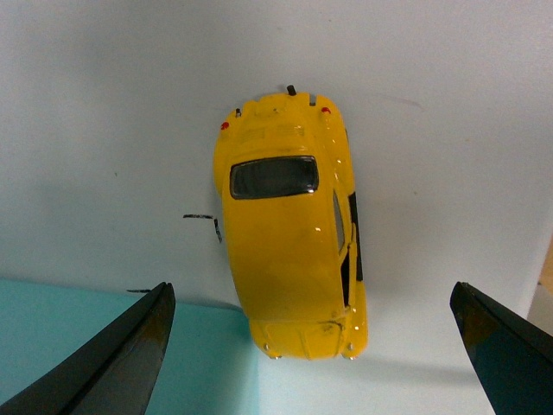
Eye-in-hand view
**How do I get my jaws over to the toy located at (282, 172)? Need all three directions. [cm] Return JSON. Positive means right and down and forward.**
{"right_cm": -0.7, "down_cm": -3.3, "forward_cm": 0.7}

